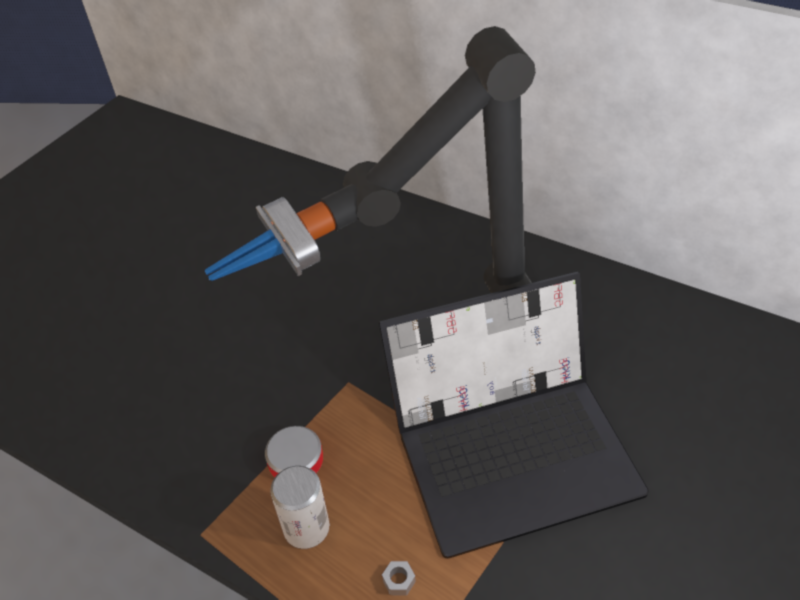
Question: Q: distance between the laptop at pixel 504,416 and the nut at pixel 395,569 (inches)? No need to be exact.
Answer: 12 in

Question: I'd like the distance from the camera to the nut at pixel 395,569. (Unit: inches) No need to be exact.
Answer: 41 in

Question: How far is the can at pixel 300,506 from me, looking through this camera (inches)? No need to be exact.
Answer: 39 in

Question: What distance separates the spot at 592,203 from the camera (inches)? No need to be exact.
Answer: 55 in

Question: Compute the norm of the vector from the spot at 664,270 to the can at pixel 300,506. (Unit: inches) No need to be exact.
Answer: 32 in

Question: What's the distance to the laptop at pixel 504,416 from the camera position (inches)? No need to be exact.
Answer: 48 in

Question: How far into the scene is the spot at 344,210, counting from the camera (inches)? No need to be exact.
Answer: 42 in

Question: What's the depth of the spot at 492,525 in this frame (inches)? No need to be exact.
Answer: 43 in

